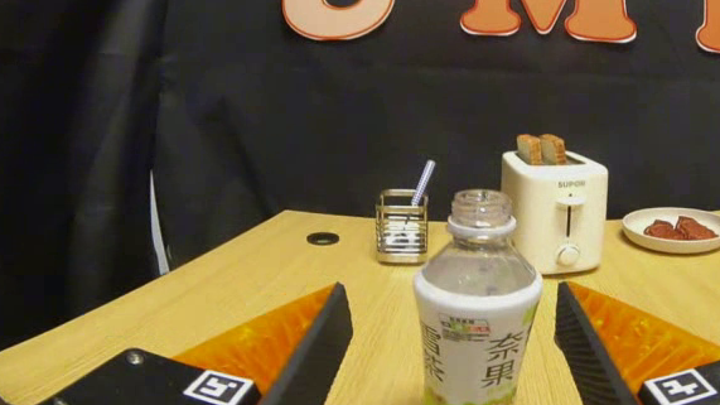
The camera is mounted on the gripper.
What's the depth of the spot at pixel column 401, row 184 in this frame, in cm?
About 73.8 cm from the camera.
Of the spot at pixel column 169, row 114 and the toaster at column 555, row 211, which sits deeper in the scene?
The farther one is the spot at pixel column 169, row 114.
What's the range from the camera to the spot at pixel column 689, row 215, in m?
Looks like 0.519 m.
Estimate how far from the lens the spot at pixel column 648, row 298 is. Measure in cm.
The spot at pixel column 648, row 298 sits about 35.3 cm away.
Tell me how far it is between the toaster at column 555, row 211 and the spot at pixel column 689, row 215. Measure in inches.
Around 12.9 in, point to point.
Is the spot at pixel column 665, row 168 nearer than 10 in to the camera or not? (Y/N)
N
